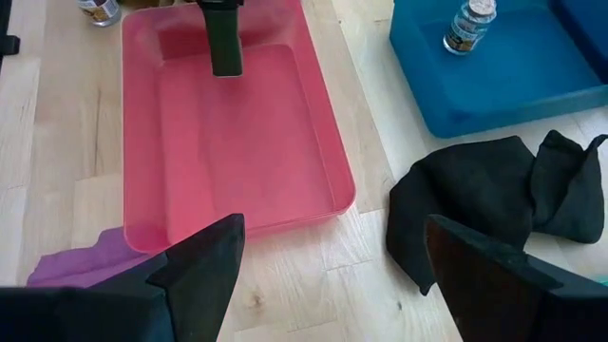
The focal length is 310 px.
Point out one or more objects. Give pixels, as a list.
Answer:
- tin (100, 10)

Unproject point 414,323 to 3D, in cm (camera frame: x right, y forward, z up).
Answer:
(9.9, 27.7, -13.7)

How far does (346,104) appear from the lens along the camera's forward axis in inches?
14.16

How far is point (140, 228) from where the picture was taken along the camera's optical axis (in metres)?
0.254

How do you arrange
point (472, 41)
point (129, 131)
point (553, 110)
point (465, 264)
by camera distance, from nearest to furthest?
point (465, 264)
point (129, 131)
point (553, 110)
point (472, 41)

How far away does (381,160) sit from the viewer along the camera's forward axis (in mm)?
335

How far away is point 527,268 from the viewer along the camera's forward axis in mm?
66

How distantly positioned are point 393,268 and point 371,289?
0.096 feet

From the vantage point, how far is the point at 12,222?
29.8 cm

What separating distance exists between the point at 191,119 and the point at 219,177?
0.262 ft

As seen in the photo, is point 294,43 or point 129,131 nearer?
point 129,131

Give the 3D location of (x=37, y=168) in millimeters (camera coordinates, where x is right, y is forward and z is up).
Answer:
(-282, 319, 4)

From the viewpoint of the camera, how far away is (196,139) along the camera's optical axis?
0.337 metres

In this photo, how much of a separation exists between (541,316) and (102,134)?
1.291ft

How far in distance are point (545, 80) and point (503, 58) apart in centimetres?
5.6

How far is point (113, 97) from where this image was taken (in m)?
0.354

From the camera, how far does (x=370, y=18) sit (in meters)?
0.411

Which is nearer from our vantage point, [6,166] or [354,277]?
[354,277]
